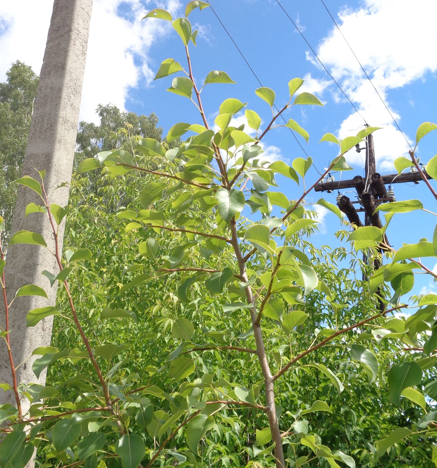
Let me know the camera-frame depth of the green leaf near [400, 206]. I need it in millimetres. Roughly 943mm
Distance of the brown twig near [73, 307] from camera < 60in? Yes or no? Yes
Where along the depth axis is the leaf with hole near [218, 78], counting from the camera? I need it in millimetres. Roughly 1108mm
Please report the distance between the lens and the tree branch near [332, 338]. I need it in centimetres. Roughly 97.7cm
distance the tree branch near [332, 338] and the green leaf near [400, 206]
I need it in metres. Roughly 0.216m
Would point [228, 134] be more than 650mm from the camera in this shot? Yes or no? Yes
